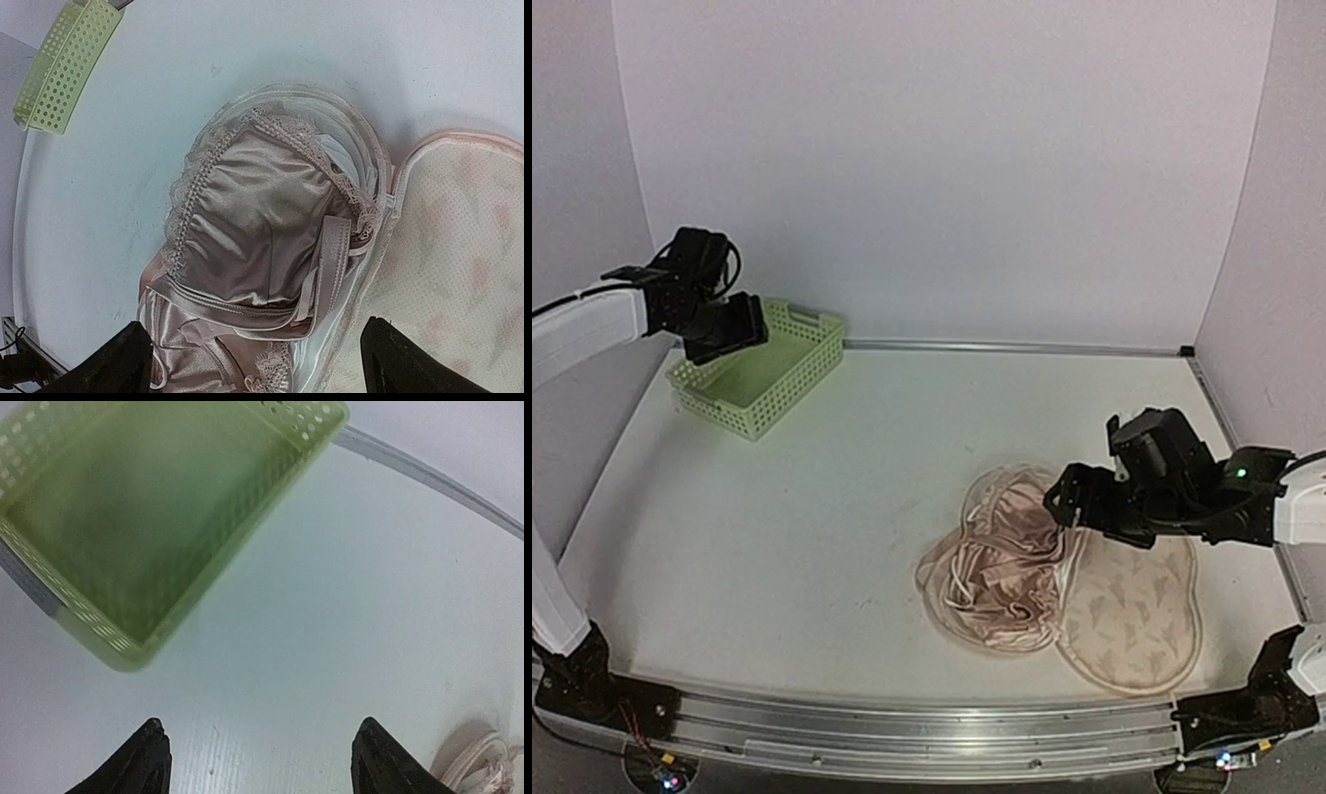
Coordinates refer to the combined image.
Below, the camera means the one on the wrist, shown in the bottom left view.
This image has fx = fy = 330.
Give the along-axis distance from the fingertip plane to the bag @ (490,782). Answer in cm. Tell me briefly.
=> The bag @ (490,782) lies ahead of the gripper tips, along the gripper axis, by 8 cm.
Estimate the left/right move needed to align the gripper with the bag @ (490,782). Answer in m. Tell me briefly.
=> In the left-right direction, the bag @ (490,782) is displaced from the claw by 0.28 m right.
